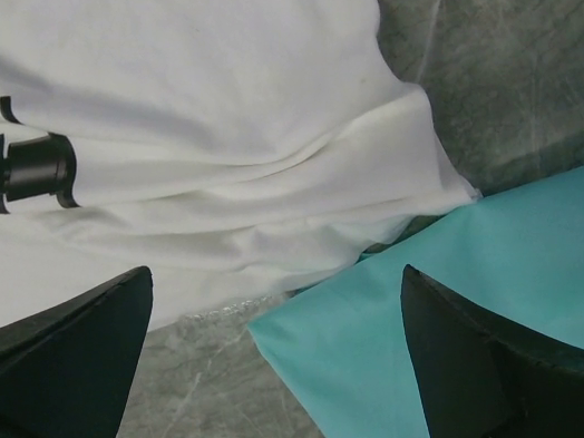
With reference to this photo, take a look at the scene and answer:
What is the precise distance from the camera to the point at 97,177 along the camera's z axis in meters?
0.264

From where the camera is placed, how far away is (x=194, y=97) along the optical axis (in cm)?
23.4

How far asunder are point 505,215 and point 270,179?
0.117 m

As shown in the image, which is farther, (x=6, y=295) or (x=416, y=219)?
(x=6, y=295)

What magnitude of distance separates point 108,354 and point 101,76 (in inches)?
7.18

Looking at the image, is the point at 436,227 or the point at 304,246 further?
the point at 304,246

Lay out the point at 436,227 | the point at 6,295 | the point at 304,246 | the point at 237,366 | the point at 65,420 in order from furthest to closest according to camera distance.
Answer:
the point at 6,295 > the point at 237,366 > the point at 304,246 > the point at 436,227 > the point at 65,420

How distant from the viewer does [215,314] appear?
0.913 feet

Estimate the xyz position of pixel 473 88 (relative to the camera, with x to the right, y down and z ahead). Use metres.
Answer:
(0.082, -0.059, 0.199)

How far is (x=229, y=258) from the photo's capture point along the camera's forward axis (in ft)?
0.834

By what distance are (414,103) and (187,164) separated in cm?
12.6

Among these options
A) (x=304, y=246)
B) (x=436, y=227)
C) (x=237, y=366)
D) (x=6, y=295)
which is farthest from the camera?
(x=6, y=295)

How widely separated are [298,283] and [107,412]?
15.2 centimetres

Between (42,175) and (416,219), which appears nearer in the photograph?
(416,219)

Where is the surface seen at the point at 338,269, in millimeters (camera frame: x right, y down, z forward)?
(25, 28, 242)

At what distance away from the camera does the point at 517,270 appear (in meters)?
0.197

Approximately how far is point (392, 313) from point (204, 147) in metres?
0.133

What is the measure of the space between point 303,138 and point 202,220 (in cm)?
7.7

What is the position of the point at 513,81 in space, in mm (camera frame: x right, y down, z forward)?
(98, -61, 194)

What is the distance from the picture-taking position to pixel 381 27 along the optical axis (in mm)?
200

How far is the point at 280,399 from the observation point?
0.289 metres

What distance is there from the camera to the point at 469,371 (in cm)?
9.0

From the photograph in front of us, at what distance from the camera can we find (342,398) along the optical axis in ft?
0.758
